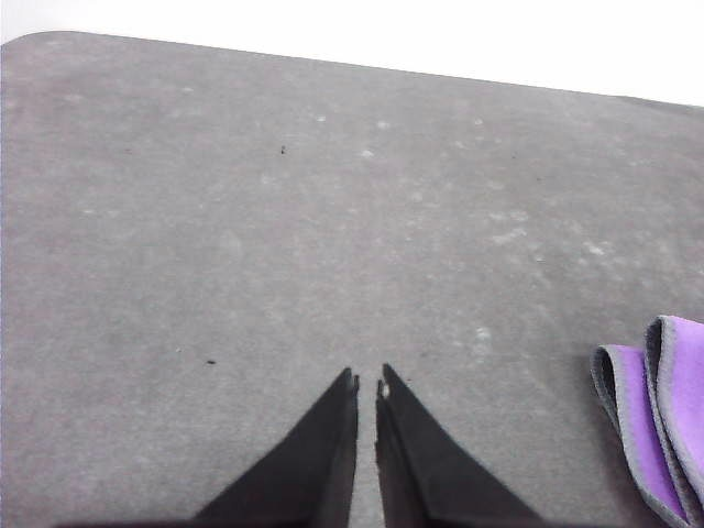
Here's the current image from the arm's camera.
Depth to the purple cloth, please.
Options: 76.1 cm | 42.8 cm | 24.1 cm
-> 24.1 cm
